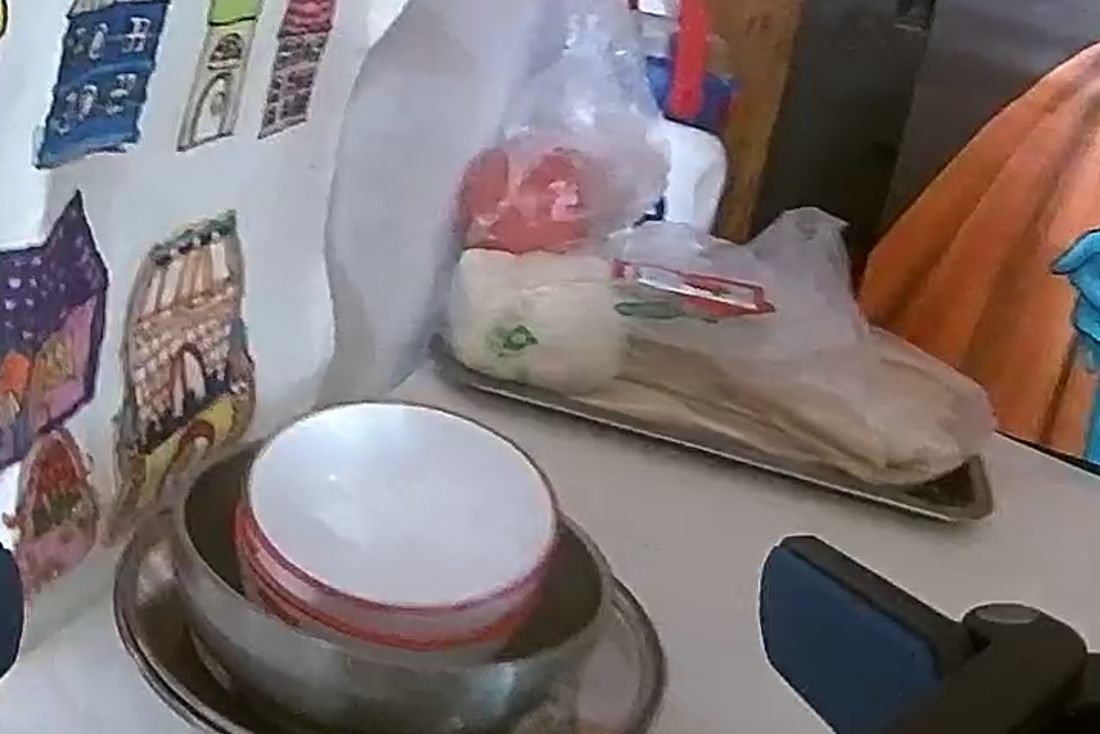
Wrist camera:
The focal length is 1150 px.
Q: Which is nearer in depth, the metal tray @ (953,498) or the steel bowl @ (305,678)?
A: The steel bowl is nearer the lens.
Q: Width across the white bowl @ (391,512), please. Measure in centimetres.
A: I'd put it at 8.8 centimetres.
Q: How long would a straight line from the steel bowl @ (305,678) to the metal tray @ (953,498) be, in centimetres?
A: It's about 39.4 centimetres.
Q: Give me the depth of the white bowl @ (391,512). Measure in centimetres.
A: Maybe 31.6 centimetres.
